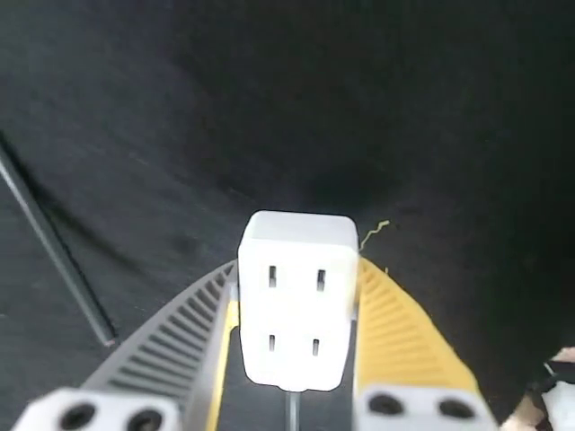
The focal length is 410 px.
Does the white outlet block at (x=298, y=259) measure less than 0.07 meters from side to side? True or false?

true

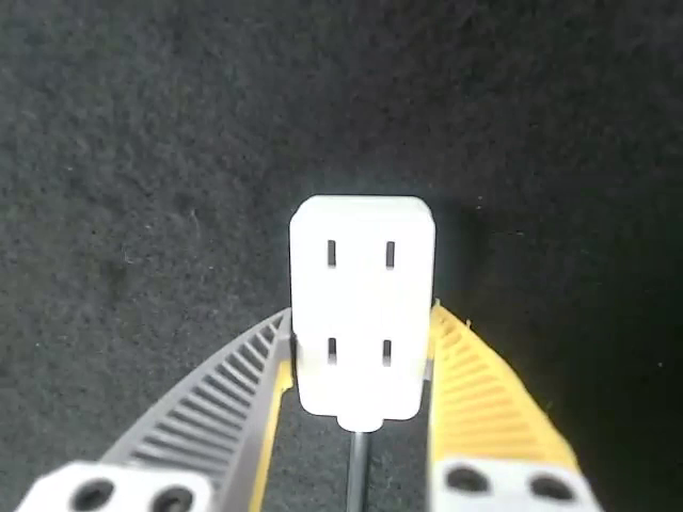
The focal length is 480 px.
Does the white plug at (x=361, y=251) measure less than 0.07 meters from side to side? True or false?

true

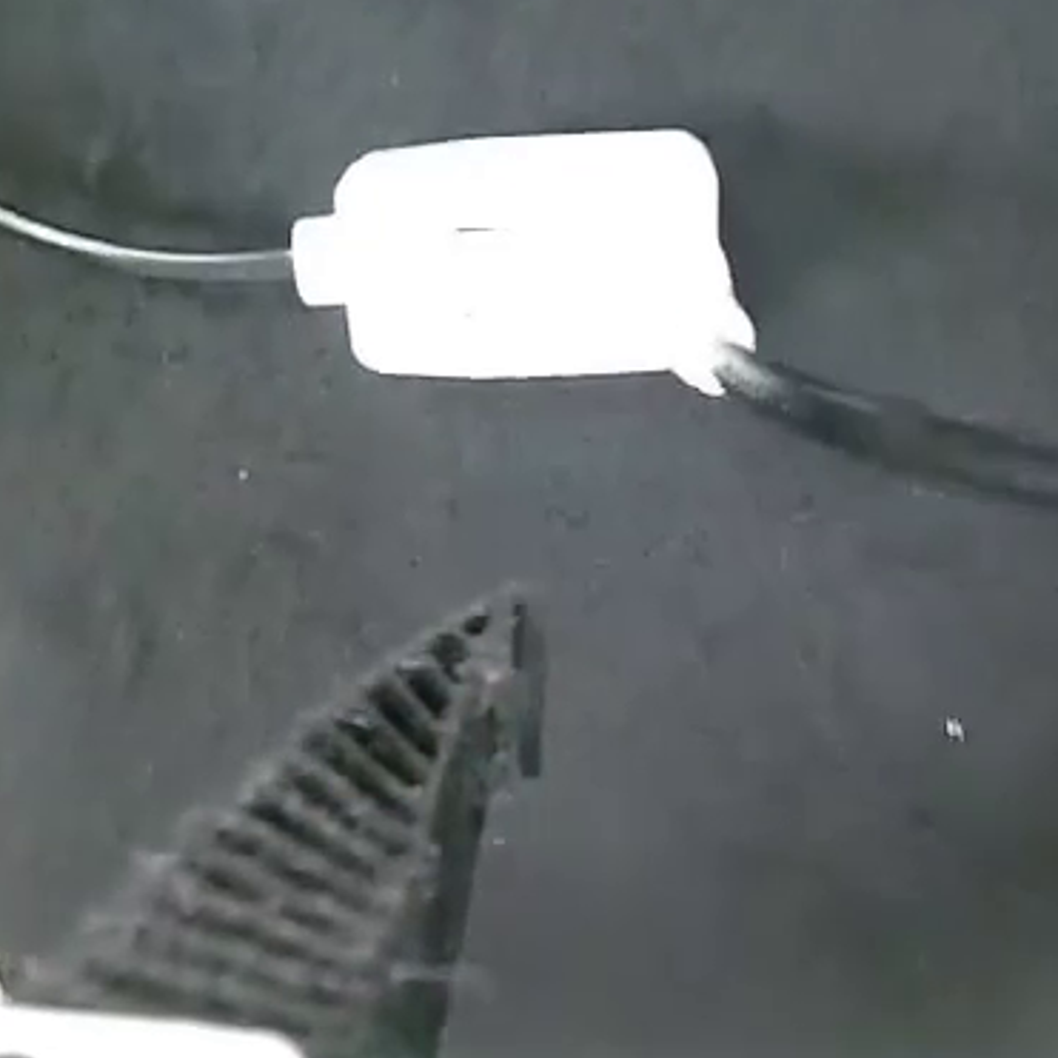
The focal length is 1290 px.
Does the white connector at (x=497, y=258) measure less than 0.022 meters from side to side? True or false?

false

